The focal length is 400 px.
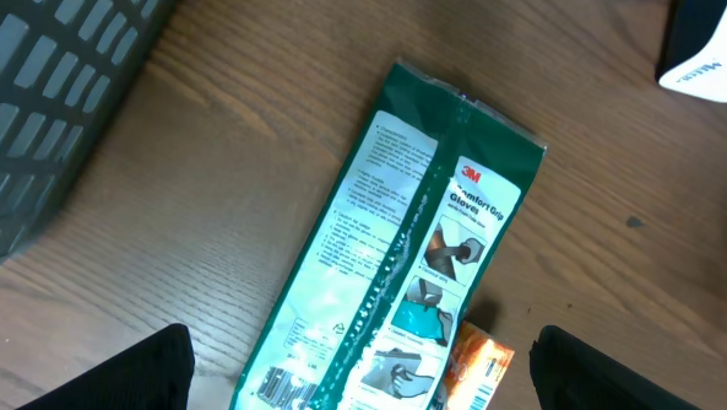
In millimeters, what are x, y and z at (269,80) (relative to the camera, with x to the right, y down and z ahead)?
(-76, -100, 319)

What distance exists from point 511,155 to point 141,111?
11.34 inches

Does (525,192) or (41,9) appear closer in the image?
(41,9)

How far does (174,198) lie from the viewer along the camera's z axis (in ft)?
1.011

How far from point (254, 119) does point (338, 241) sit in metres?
0.122

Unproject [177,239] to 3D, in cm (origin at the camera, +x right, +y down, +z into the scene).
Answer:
(-14.6, 2.7, 30.8)

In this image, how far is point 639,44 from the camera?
36.3 cm

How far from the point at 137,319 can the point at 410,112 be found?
26.1 centimetres

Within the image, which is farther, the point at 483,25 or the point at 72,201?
the point at 483,25

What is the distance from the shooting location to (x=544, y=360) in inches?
3.51

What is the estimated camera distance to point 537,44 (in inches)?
13.77

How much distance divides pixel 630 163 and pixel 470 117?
17.5 centimetres

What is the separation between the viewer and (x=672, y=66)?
1.125ft

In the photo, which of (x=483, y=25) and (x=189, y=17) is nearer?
(x=189, y=17)

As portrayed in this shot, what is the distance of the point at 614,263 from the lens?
35.6 centimetres

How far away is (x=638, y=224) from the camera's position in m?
0.360

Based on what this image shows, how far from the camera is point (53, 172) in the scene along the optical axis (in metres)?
0.250

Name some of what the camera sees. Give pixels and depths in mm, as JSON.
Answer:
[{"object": "flat green plastic glove packet", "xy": [394, 268], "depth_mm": 281}, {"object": "barcode", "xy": [287, 386], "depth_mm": 279}]
